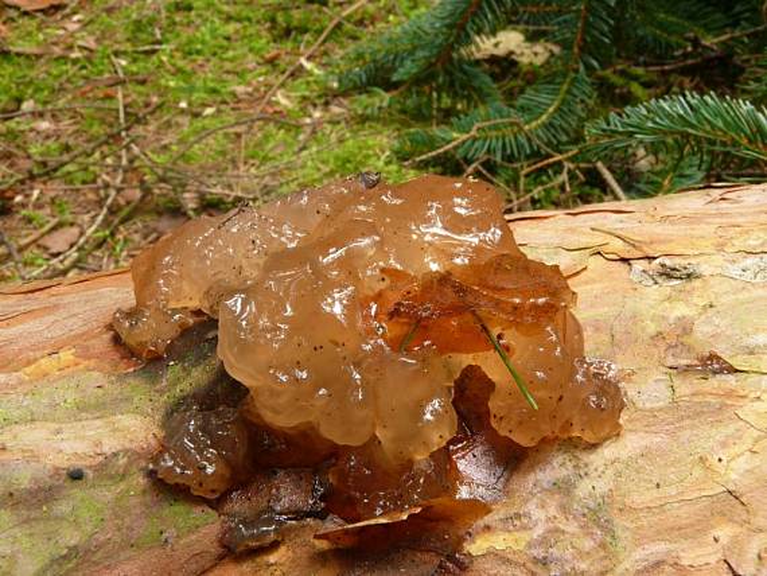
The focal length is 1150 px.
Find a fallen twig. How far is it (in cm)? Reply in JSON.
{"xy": [229, 127], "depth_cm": 40.2}
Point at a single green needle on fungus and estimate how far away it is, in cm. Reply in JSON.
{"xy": [507, 364], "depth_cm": 20.9}
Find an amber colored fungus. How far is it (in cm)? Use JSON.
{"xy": [369, 342], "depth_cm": 20.9}
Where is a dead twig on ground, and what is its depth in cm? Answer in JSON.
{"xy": [113, 191], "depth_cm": 38.9}
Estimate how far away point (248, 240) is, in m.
0.230
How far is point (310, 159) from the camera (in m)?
0.397
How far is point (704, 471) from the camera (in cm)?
21.2
